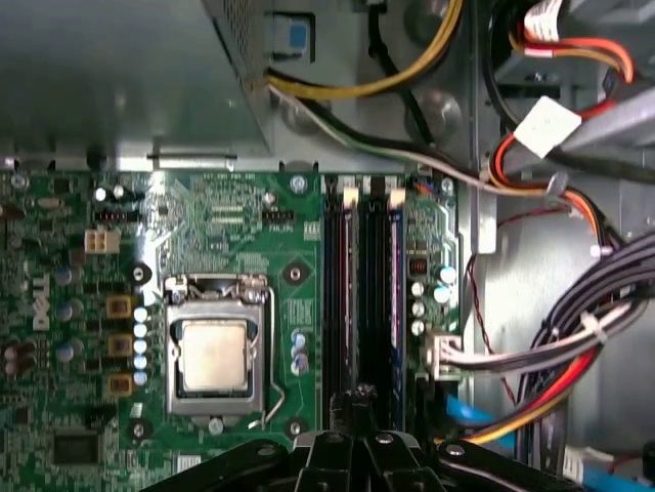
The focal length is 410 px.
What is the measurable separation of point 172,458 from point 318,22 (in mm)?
230

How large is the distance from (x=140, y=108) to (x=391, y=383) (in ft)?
0.50

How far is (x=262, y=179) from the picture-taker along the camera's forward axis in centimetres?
19.6

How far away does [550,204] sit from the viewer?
21.4 centimetres

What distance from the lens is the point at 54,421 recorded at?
19.2cm

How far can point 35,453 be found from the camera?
0.19 metres

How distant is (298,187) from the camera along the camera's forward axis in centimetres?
19.5

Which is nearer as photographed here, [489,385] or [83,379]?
[83,379]

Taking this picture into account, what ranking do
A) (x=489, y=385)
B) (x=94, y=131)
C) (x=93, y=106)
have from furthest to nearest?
(x=489, y=385) → (x=94, y=131) → (x=93, y=106)

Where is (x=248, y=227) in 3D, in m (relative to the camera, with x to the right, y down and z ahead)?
(-0.038, -0.012, 0.196)

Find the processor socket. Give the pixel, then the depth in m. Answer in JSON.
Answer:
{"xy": [214, 355], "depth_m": 0.190}

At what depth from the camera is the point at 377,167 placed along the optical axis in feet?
0.67

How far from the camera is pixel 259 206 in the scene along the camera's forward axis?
196 mm

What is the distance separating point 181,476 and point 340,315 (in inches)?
4.50

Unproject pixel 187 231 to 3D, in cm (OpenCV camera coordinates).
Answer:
(-6.6, -1.0, 19.5)

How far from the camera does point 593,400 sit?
0.22 metres

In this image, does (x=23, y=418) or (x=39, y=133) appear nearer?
(x=39, y=133)

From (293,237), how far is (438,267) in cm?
7.2
